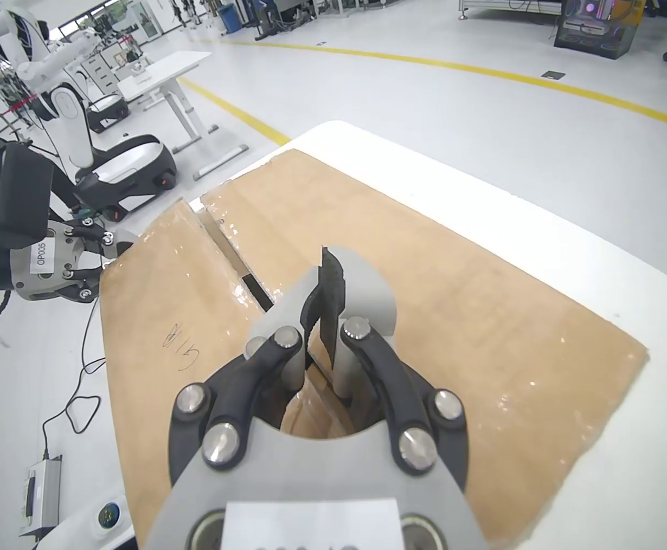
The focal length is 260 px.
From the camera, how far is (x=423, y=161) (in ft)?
1.528

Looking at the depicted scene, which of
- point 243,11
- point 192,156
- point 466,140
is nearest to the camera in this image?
point 466,140

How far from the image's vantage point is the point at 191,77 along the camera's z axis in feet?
12.115

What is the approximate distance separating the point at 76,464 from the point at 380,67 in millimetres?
3245

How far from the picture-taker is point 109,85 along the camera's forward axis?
335.0cm

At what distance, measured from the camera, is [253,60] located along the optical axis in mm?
3316

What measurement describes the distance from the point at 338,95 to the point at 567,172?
5.740ft

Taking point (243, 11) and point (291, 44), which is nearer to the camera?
point (291, 44)

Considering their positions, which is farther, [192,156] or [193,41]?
[193,41]

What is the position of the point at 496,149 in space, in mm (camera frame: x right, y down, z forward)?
(845, -653, 1326)

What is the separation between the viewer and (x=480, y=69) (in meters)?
1.827

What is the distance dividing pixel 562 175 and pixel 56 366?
2600 millimetres

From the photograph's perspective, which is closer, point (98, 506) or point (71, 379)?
point (98, 506)

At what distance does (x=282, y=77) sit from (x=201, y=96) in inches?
43.99

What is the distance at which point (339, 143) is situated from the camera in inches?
22.36

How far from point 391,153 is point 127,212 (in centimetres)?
210.4

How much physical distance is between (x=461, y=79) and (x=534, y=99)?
55.8cm

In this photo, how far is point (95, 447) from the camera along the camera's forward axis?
91.2cm

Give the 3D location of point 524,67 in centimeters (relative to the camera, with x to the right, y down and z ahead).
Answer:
(135.0, -146.6, 171.5)

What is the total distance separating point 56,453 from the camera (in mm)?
916

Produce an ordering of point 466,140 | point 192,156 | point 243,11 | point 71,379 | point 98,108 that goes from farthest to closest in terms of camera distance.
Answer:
point 243,11 → point 98,108 → point 192,156 → point 466,140 → point 71,379

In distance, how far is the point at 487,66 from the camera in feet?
5.988

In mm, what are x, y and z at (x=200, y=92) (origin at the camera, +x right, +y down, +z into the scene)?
(-1702, -2318, 3081)
